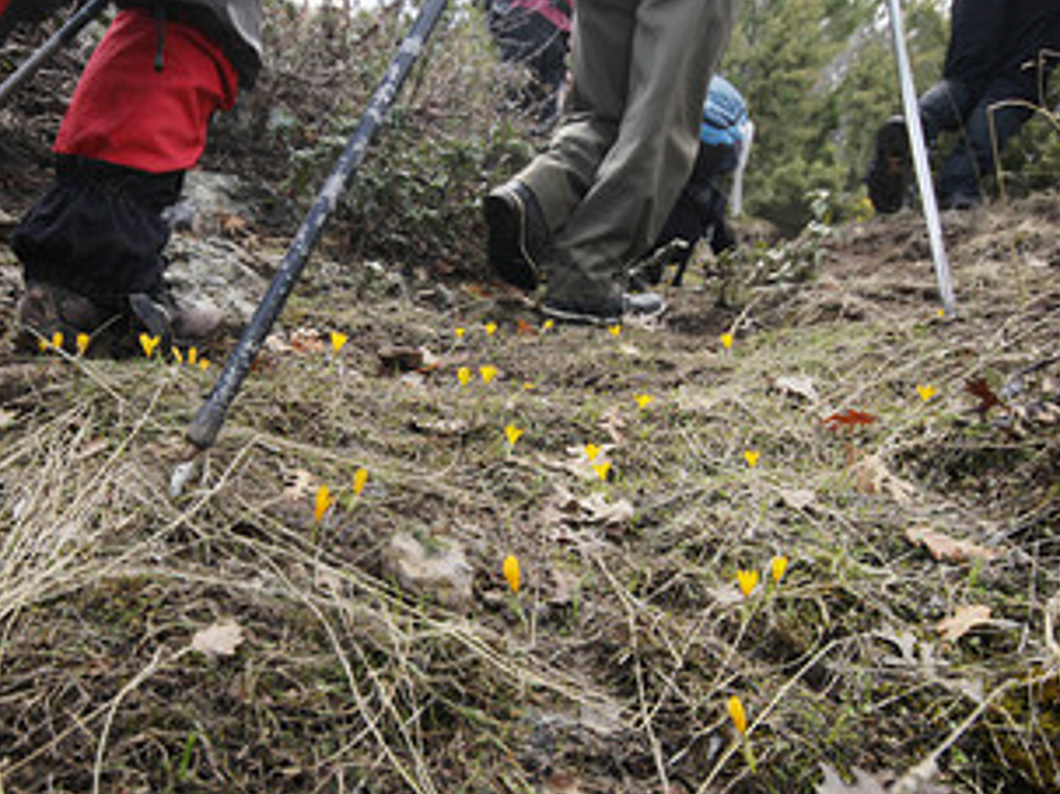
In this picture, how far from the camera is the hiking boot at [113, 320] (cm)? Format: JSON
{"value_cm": 95.5}
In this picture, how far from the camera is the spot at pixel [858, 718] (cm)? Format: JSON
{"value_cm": 60.2}
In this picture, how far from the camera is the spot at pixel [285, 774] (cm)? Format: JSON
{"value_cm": 50.2}
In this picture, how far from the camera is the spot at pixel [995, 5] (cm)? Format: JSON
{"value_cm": 191.5}
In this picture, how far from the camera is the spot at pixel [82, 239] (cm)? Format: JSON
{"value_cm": 90.6}
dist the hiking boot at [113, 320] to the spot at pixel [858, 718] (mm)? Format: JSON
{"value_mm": 851}
